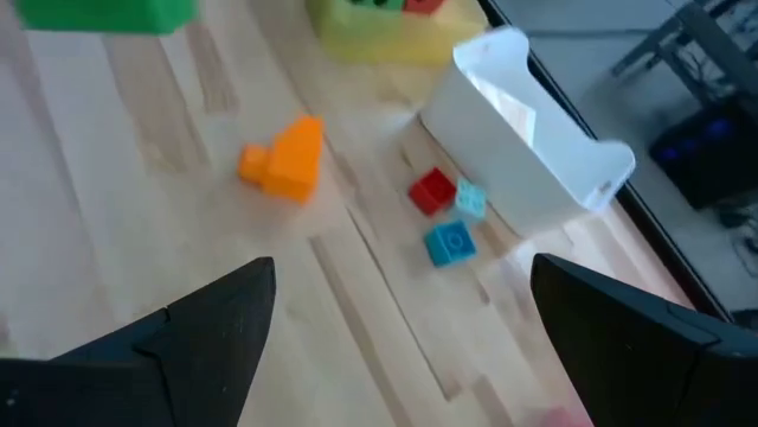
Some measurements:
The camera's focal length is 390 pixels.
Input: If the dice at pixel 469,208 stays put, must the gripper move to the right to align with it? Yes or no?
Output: Yes.
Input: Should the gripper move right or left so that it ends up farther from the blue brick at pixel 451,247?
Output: Left.
